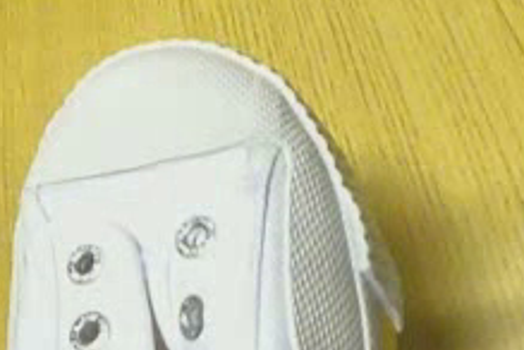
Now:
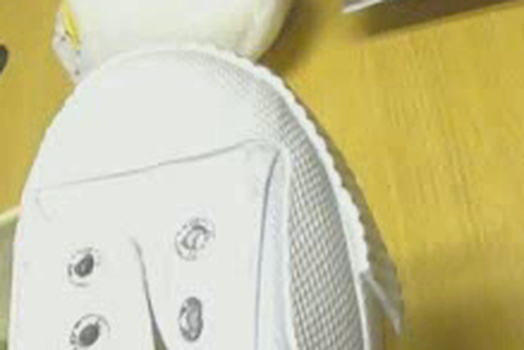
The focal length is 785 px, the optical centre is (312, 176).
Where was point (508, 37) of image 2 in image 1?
out of view
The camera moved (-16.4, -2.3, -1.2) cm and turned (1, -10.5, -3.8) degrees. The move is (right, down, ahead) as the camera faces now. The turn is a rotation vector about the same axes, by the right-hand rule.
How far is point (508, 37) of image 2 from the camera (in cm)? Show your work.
Match in image 1: out of view, so can't triangulate
Estimated depth ≈ 43.6 cm
